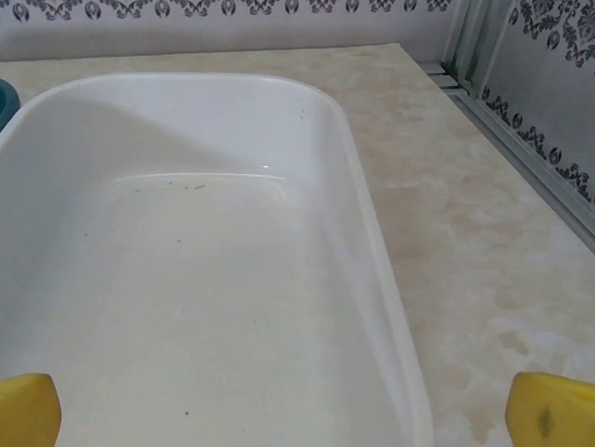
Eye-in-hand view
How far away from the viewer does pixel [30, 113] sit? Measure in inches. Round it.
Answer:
~9in
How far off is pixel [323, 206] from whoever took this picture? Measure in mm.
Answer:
~253mm
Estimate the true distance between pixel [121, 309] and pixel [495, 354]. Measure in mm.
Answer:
~175mm
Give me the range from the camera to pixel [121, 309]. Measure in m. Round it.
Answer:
~0.21m
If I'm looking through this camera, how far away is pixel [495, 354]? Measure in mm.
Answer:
~210mm
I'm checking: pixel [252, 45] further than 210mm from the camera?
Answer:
yes
